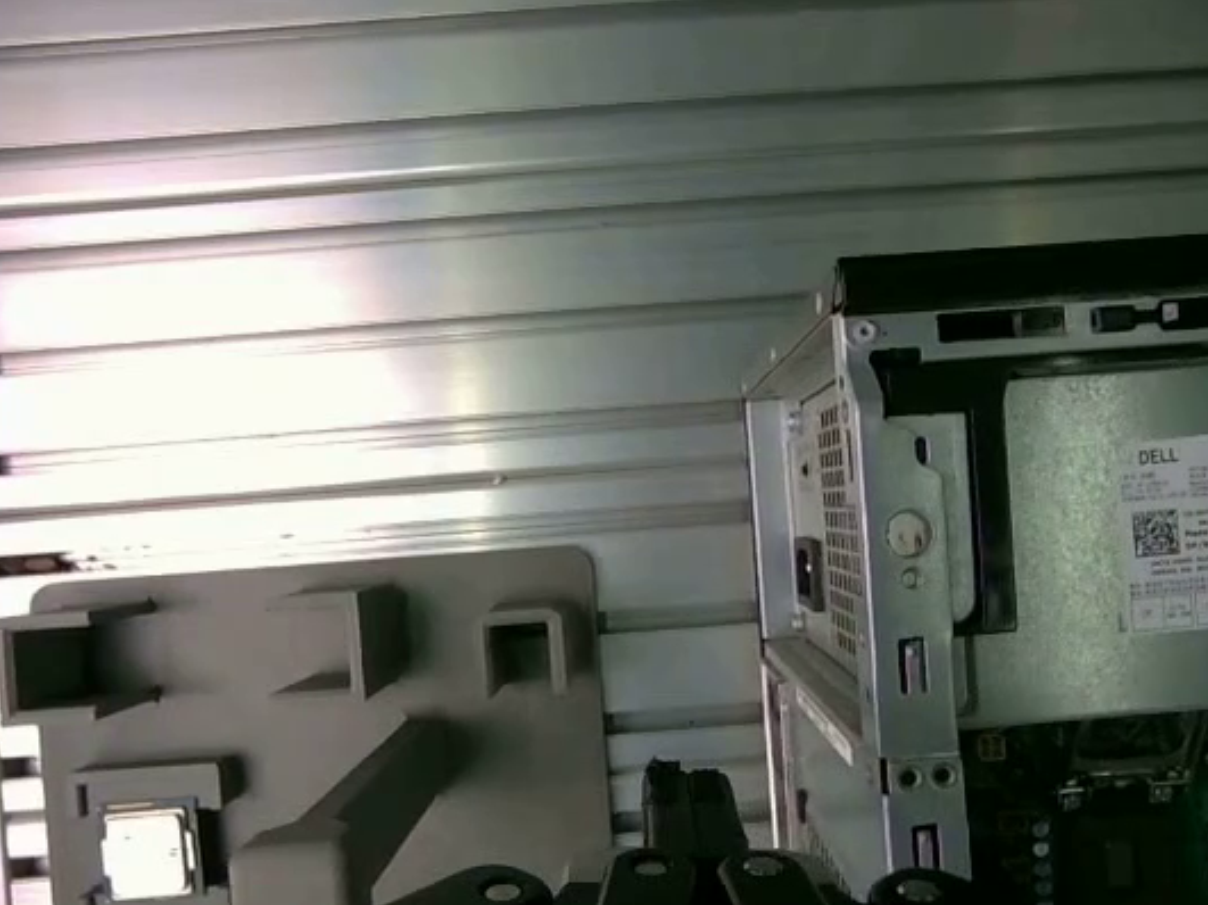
Q: Edge to edge, how wide is the cpu in centimeters?
A: 3 cm
Q: Can you measure the cpu seen at (x=144, y=851) to the grey fixture plate seen at (x=415, y=742) in centimeters?
A: 12 cm
